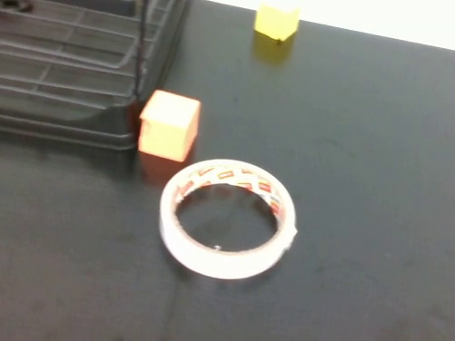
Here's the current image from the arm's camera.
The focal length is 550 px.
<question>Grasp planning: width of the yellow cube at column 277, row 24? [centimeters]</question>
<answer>I'd estimate 3.4 centimeters.</answer>
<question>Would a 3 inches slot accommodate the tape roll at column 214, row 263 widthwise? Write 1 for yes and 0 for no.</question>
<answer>0</answer>
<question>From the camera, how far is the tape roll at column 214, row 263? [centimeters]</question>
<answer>The depth is 37.0 centimeters.</answer>
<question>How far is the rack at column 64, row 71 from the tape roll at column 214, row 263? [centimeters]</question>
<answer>Best guess: 22.5 centimeters.</answer>
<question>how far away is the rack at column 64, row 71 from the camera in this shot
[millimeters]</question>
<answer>That's 473 millimeters.</answer>
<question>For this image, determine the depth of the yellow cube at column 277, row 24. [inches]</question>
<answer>Roughly 23.9 inches from the viewpoint.</answer>
